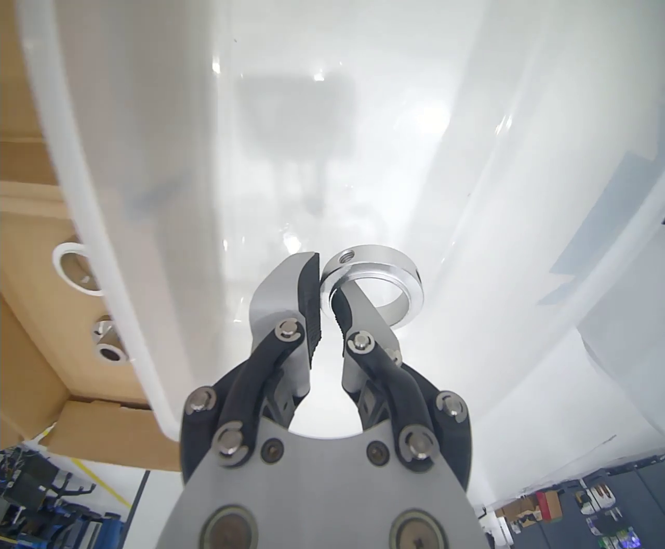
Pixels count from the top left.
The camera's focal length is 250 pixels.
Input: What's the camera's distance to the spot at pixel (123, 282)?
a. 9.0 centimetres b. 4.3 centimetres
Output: a. 9.0 centimetres
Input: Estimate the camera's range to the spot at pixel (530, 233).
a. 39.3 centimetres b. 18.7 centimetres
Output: b. 18.7 centimetres
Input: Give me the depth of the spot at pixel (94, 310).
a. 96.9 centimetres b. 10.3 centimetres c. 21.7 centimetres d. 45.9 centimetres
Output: c. 21.7 centimetres
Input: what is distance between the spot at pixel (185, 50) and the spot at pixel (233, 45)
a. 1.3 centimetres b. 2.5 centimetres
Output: b. 2.5 centimetres
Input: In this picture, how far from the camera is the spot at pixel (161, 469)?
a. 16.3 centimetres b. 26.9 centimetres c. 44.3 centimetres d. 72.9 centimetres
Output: b. 26.9 centimetres
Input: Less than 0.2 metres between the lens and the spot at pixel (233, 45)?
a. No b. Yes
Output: b. Yes
